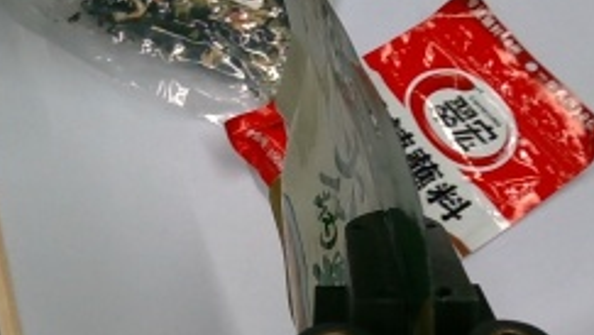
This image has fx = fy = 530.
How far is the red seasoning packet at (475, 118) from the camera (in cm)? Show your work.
True span: about 15.3 cm
Opposite edges: (409, 31), (538, 201)
Span in pixels = sqrt((538 - 409)^2 + (201 - 31)^2) = 213 px
Depth = focal length * true span / span in pixels = 530 * 15.3 / 213 = 38.1 cm
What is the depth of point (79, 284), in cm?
29.0
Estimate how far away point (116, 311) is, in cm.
28.6
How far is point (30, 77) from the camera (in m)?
0.345
